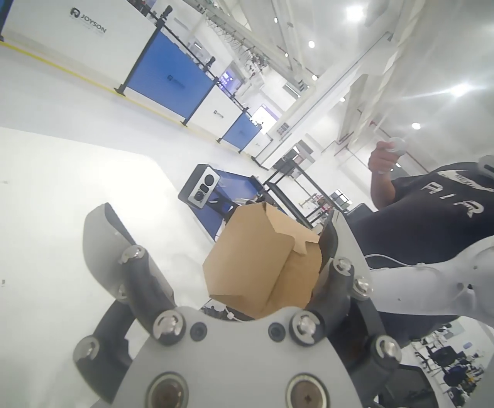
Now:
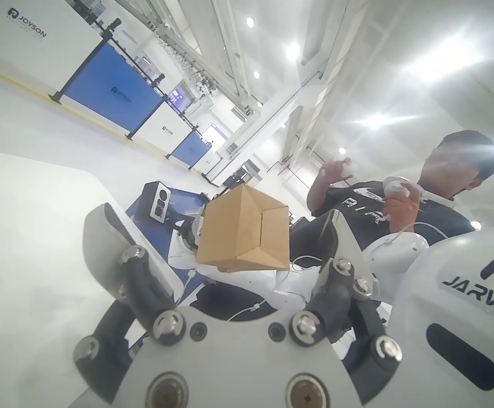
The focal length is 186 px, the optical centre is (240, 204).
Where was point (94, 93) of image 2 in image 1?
[152, 83]
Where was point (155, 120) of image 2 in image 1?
[207, 104]
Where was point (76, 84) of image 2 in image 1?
[137, 76]
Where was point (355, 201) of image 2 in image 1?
[440, 187]
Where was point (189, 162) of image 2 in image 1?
[239, 145]
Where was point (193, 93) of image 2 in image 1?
[243, 73]
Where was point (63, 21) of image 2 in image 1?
[119, 14]
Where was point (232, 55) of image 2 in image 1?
[285, 25]
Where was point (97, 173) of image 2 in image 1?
[157, 158]
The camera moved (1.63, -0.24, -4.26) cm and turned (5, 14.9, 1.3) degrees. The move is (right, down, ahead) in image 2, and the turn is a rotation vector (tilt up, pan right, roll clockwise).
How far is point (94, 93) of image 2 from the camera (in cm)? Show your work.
Match in image 1: (152, 83)
Lens distortion: too large to triangulate
Depth by eye: about 265.0 cm
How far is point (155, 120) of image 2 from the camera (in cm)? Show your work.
Match in image 1: (207, 104)
Lens distortion: small
Without the rotation = (207, 104) rotated by (-5, -14.9, -1.3) degrees = (154, 118)
Disparity in y = 118 - 120 = -2 px, too small to triangulate
Depth by eye: about 382.3 cm
